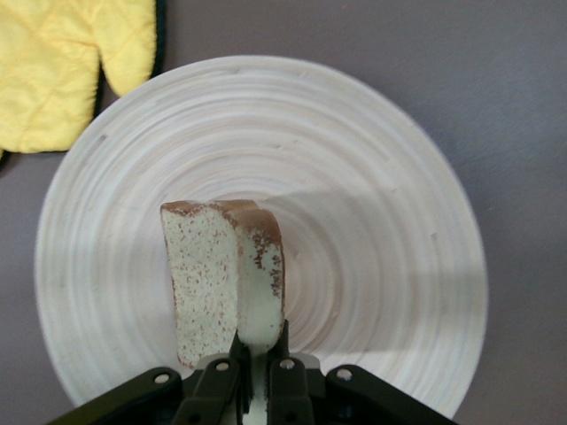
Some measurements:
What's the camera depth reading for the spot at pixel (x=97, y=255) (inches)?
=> 9.8 in
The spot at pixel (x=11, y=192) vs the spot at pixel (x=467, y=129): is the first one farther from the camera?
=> Yes
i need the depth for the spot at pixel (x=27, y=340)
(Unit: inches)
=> 12.1 in
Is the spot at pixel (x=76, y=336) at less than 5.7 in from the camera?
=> No
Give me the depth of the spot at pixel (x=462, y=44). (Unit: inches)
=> 9.0 in
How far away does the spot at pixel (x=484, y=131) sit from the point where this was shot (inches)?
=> 9.1 in
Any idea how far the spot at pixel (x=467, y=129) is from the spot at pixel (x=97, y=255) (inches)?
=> 10.9 in
